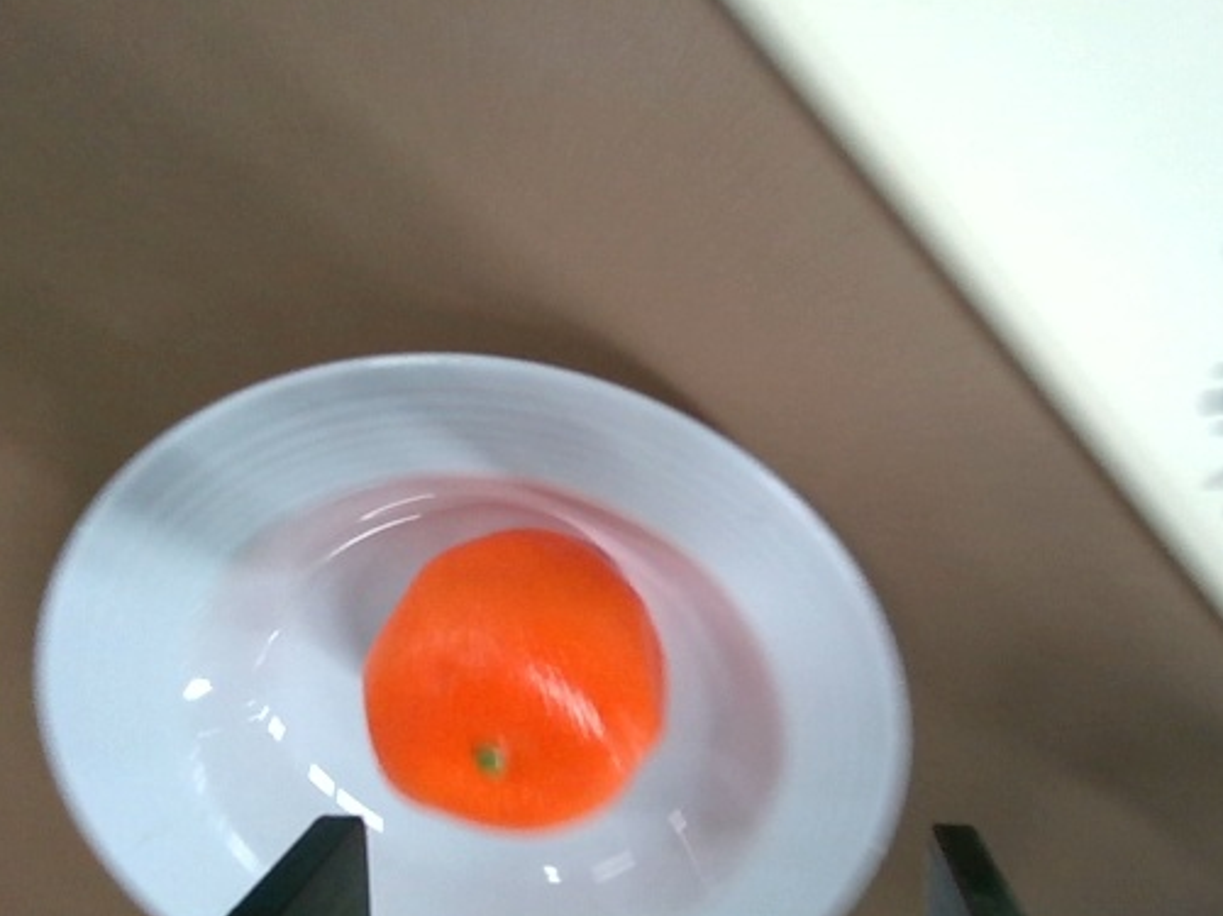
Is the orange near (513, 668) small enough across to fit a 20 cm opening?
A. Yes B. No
A
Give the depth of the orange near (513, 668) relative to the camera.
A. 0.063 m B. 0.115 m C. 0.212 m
C
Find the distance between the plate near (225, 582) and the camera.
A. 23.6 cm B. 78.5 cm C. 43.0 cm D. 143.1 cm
A
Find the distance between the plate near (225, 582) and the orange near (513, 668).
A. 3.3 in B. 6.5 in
A
